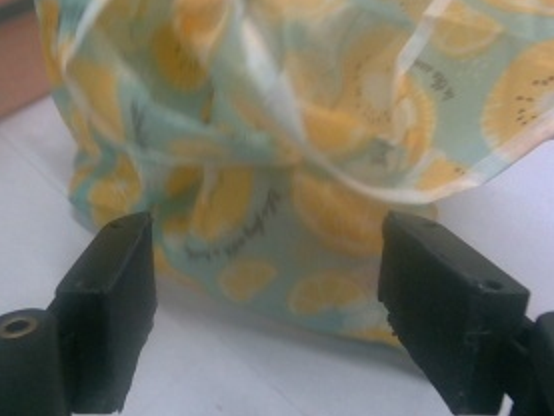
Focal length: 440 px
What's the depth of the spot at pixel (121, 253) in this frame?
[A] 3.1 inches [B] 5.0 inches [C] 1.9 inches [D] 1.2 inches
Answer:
A
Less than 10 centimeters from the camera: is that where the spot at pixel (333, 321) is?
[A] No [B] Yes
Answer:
A
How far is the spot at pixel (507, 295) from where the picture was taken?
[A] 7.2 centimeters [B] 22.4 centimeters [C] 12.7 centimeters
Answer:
A
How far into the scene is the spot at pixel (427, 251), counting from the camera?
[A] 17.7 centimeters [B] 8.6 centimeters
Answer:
B
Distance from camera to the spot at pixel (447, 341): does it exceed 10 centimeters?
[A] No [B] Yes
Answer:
A
